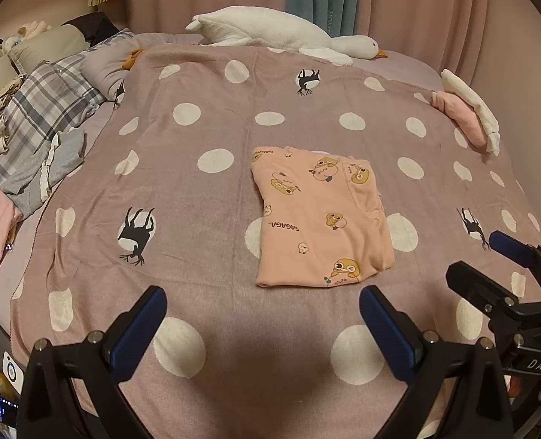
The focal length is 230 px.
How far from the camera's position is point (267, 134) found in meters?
0.450

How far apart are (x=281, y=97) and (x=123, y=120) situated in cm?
43.6

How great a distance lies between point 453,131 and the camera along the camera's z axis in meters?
0.489

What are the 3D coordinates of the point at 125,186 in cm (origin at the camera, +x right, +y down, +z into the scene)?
(-25.7, -6.0, 34.9)

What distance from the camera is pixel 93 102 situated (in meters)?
0.576

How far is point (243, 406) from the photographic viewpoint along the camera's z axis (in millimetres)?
167

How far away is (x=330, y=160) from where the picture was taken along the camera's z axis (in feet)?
1.114

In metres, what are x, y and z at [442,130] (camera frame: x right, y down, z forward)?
(0.496, -0.257, 0.488)

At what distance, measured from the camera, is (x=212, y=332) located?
21.7 centimetres

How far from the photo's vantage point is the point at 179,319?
8.72 inches

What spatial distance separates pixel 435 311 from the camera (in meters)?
0.227

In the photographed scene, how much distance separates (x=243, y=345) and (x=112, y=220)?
0.276 metres

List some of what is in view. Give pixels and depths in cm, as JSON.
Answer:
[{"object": "folded pink garment", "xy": [321, 217], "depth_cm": 29.0}]

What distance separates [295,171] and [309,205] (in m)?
0.064

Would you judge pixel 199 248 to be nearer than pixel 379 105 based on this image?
Yes

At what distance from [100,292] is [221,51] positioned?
61.2 cm

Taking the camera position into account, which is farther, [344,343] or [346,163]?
[346,163]
